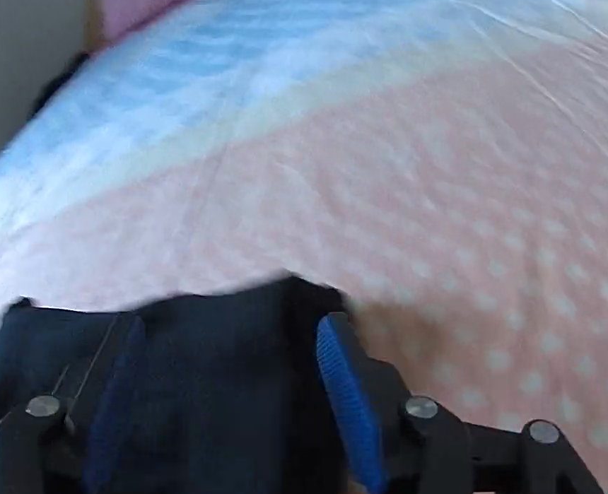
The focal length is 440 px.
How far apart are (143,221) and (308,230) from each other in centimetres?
18.9

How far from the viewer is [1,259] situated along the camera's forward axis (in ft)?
1.557

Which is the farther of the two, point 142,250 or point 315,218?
point 142,250

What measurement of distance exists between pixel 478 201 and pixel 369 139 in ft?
0.404

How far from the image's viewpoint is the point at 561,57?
0.309 metres

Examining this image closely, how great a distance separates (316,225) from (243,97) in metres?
0.275

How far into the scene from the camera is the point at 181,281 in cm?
30.8

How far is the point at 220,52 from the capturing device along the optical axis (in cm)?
67.5

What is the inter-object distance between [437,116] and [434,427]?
0.291m

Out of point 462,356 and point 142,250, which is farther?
point 142,250

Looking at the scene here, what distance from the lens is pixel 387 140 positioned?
32.2 cm

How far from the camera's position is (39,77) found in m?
1.890

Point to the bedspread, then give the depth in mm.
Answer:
(507, 218), 220 mm

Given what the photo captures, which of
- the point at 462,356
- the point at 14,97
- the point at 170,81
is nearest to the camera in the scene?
the point at 462,356

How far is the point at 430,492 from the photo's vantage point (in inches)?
2.28

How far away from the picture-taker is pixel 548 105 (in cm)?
27.3

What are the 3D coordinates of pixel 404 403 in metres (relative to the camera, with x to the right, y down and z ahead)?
(0.020, 0.030, 0.079)

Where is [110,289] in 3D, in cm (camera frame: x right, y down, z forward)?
(-16.1, 3.8, 34.0)
